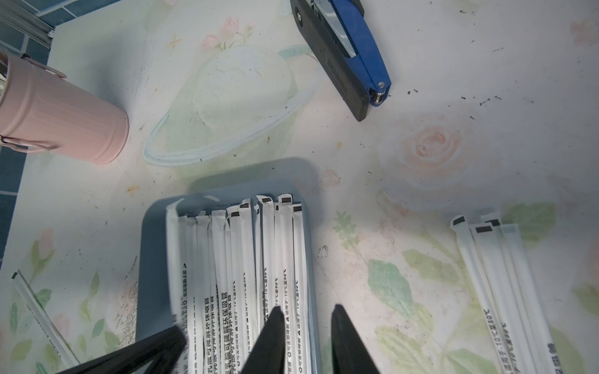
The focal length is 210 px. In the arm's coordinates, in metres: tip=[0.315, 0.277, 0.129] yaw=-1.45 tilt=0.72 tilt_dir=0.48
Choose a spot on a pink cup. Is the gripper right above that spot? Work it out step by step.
Pink cup: pixel (53, 116)
Going straight down, the gripper lands at: (338, 273)
Gap right in the image ≈ -0.322 m
Gap up in the image ≈ 0.163 m
Image right, in the arm's axes = (cos(yaw), sin(yaw)) = (cos(-1.45), sin(-1.45)) = (0.121, -0.993)
Image up, in the arm's axes = (-sin(yaw), cos(yaw)) = (0.993, 0.121)
Move = gap right × image right + gap up × image up = -0.322 × (0.121, -0.993) + 0.163 × (0.993, 0.121) = (0.123, 0.339) m
Goal = tip + move = (0.315, 0.277) + (0.123, 0.339) = (0.438, 0.616) m
Distance to move = √(0.123² + 0.339²) = 0.361 m
Lined up (within 0.02 m)? 0.361 ≥ 0.02, so no
